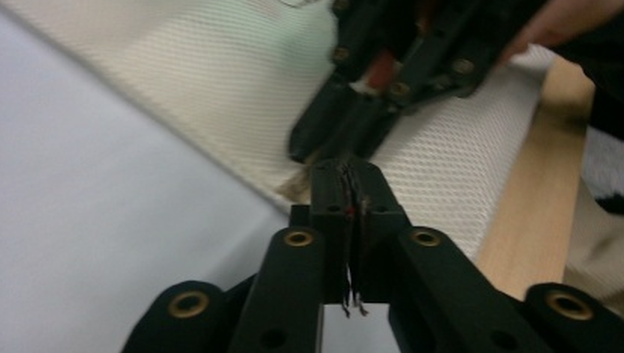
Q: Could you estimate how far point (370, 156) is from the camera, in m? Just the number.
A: 0.140
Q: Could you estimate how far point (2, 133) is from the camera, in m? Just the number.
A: 0.149
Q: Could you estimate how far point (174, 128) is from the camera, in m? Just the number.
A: 0.167
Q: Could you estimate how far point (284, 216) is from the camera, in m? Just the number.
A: 0.149
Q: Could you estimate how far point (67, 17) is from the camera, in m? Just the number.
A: 0.196
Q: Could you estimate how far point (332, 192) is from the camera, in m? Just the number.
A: 0.079
